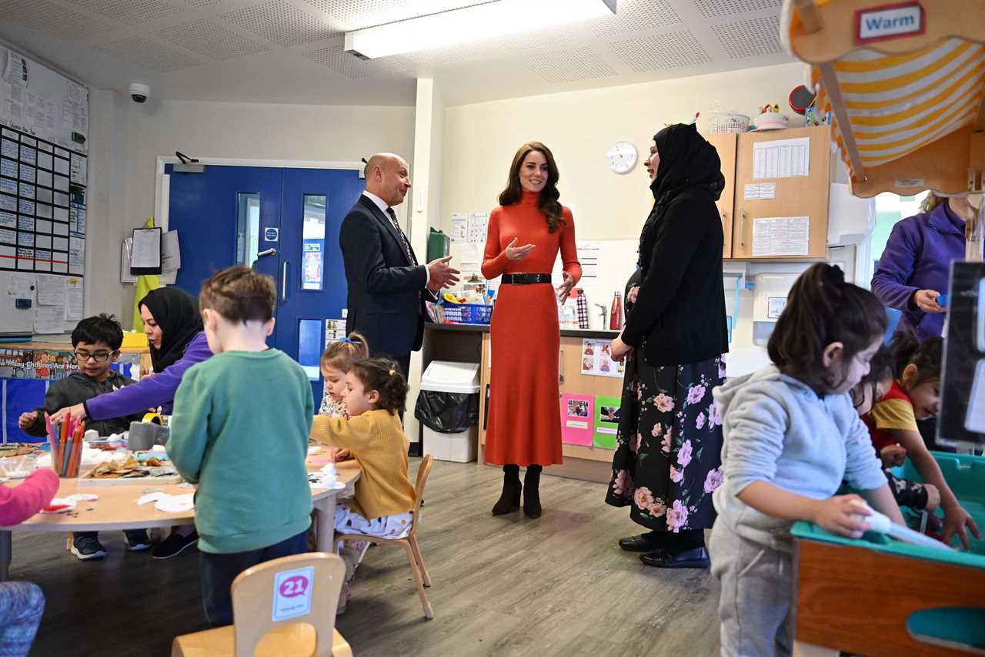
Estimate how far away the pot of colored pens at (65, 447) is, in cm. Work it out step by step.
Edges: (67, 415), (67, 478)
Physical span ≈ 15.1 cm
Span in pixels = 478 - 415 = 63 px
Focal length ≈ 710 px
Distance = focal length × physical span / span in pixels = 710 × 15.1 / 63 = 170.2 cm
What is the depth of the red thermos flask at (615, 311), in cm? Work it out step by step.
Edges: (618, 292), (614, 330)
Physical span ≈ 24.9 cm
Span in pixels = √((618 - 614)² + (330 - 292)²) = 38 px
Distance = focal length × physical span / span in pixels = 710 × 24.9 / 38 = 465.2 cm
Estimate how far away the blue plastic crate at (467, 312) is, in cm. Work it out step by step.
Edges: (442, 312), (491, 314)
Physical span ≈ 33.0 cm
Span in pixels = √((491 - 442)² + (314 - 312)²) = 49 px
Distance = focal length × physical span / span in pixels = 710 × 33.0 / 49 = 478.2 cm
